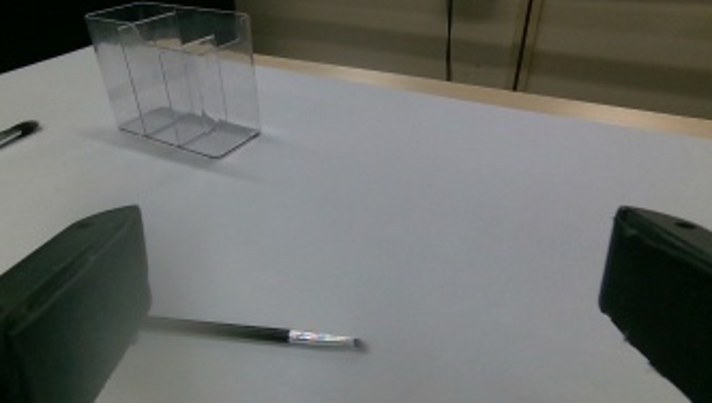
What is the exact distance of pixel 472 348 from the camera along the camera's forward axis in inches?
8.52

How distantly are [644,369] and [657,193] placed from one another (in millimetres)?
158

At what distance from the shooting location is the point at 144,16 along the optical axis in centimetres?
39.2

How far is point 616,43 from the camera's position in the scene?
134.4 cm

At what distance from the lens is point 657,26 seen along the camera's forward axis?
1284 millimetres

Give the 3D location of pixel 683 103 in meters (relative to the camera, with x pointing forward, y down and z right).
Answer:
(1.354, -0.277, 0.924)

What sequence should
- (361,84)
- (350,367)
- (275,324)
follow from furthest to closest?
1. (361,84)
2. (275,324)
3. (350,367)

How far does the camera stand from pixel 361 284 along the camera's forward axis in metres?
0.251

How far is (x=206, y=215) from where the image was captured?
302 mm

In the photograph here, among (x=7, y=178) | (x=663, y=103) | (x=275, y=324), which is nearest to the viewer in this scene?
(x=275, y=324)

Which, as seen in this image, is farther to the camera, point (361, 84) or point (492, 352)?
point (361, 84)

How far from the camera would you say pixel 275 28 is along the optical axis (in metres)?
1.729

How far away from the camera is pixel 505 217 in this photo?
0.982 feet

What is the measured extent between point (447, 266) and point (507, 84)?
139.8cm

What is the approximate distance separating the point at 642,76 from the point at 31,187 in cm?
151.7

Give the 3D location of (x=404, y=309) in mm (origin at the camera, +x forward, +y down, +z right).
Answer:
(236, 54, 24)

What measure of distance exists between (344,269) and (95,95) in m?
0.384

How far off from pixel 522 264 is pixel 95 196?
286 millimetres

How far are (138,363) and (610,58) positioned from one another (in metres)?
1.512

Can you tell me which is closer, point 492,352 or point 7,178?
point 492,352

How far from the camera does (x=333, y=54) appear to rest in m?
1.693

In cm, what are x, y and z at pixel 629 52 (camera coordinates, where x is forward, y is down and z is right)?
(134.4, -42.3, 77.2)

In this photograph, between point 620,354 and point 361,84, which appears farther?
point 361,84
